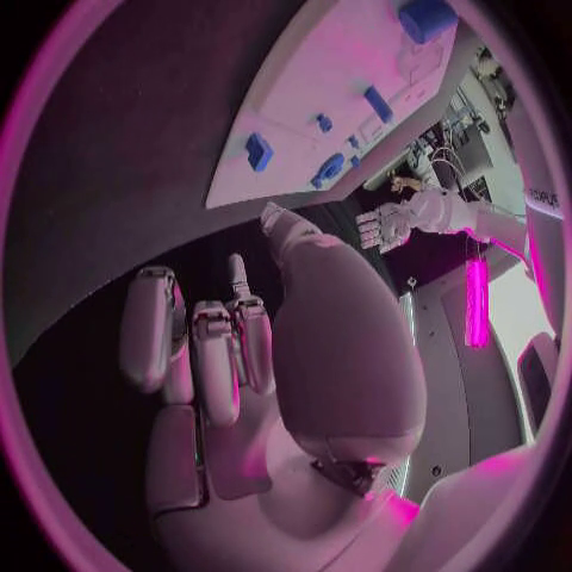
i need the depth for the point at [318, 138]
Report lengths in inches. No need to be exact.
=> 7in.
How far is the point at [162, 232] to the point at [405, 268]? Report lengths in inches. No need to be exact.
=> 124in.
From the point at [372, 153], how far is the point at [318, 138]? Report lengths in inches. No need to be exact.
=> 12in.
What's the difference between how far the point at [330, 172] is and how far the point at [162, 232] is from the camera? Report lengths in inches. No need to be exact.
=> 5in.
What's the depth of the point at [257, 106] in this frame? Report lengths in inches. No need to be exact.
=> 4in.
